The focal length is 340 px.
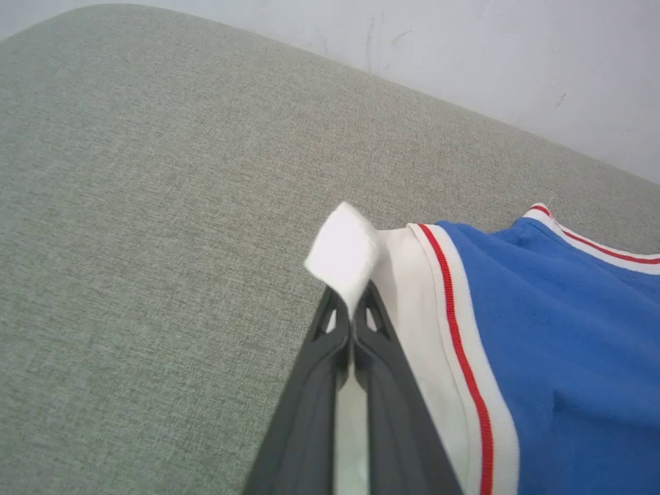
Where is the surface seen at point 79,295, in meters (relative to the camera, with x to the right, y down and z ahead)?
(-0.110, 0.021, 0.158)

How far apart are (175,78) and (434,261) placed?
0.24m

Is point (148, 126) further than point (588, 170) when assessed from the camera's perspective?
No

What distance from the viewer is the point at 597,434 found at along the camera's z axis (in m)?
0.14

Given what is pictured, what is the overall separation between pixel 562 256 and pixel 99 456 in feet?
0.81

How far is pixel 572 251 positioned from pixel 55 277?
0.909 ft

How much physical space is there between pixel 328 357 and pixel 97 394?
0.377 ft

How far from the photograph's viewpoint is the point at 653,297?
19.3cm

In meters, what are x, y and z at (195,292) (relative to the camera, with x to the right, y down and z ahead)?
(-0.062, 0.021, 0.164)

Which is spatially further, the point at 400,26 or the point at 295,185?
the point at 400,26

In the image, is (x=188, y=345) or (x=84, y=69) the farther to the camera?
(x=84, y=69)

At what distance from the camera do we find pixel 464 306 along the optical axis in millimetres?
163

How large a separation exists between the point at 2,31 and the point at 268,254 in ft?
2.48

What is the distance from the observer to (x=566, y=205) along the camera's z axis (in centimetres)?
25.0

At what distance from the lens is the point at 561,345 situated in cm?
16.1

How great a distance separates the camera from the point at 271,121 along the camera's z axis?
0.25 metres

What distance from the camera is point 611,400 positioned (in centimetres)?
14.5

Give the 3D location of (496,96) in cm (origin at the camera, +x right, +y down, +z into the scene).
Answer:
(22.6, -20.6, 43.7)

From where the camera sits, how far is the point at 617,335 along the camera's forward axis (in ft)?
0.54

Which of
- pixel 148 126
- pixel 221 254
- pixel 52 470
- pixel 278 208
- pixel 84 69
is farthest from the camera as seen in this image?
pixel 84 69

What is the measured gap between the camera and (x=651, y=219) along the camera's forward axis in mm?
265

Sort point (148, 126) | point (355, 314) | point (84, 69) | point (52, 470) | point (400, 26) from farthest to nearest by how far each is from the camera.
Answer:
point (400, 26) → point (84, 69) → point (148, 126) → point (52, 470) → point (355, 314)

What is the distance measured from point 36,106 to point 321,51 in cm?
35.7
